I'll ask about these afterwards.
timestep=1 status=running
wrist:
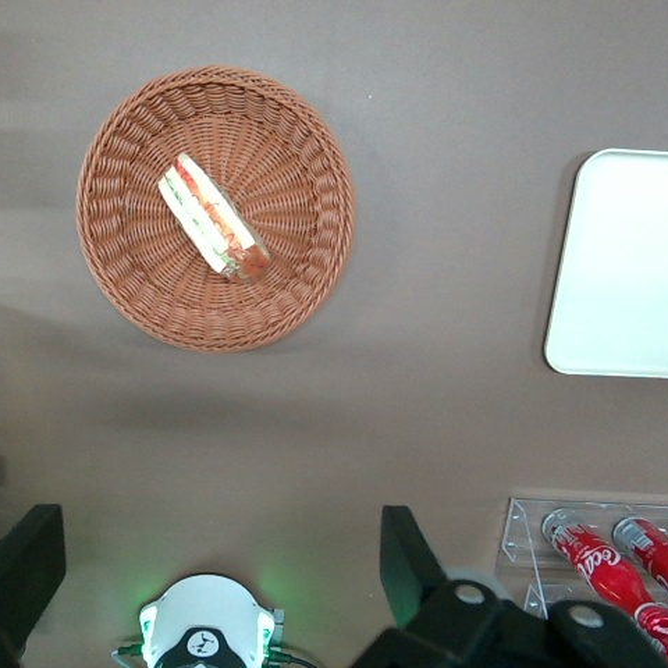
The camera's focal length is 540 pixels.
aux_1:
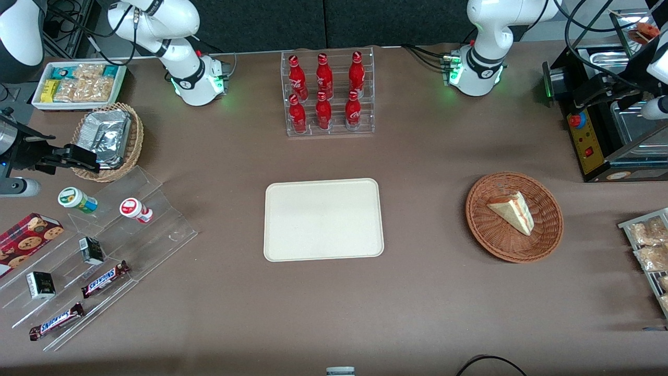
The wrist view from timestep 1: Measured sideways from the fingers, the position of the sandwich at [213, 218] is 3.7cm left.
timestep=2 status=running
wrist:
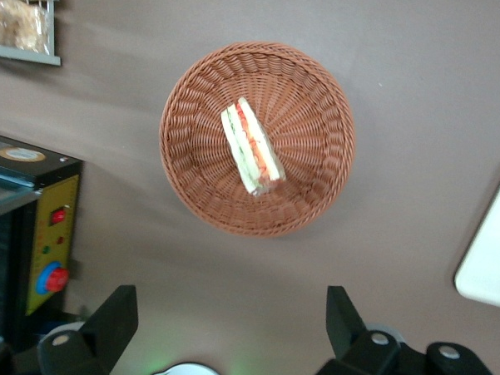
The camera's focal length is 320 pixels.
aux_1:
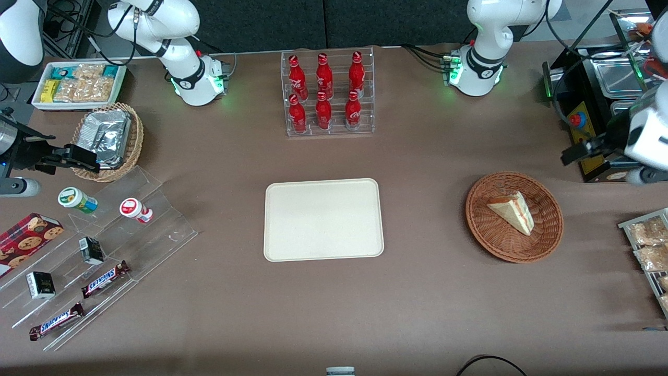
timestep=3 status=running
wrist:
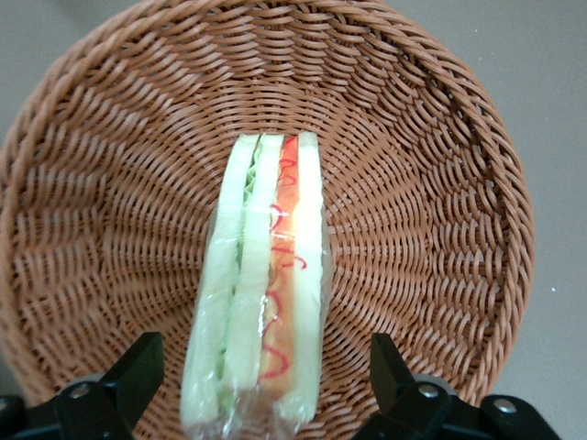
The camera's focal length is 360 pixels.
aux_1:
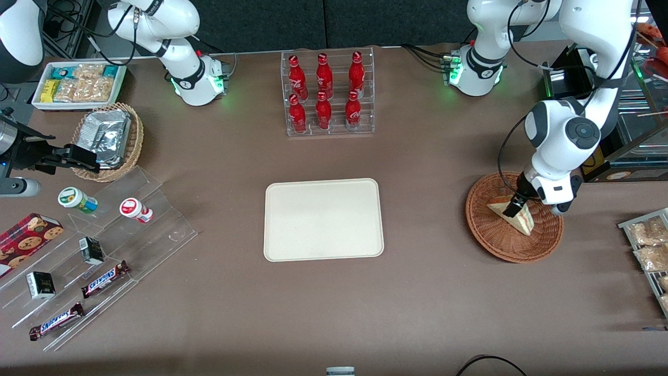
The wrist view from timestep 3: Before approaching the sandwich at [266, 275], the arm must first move 0.0cm left and 3.4cm up.
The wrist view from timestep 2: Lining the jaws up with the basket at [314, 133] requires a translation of 10.3cm right and 7.8cm up.
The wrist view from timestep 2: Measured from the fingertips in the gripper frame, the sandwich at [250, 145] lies 0.3cm right, 6.1cm up and 29.7cm forward.
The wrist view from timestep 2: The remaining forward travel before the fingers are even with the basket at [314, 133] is 36.8cm.
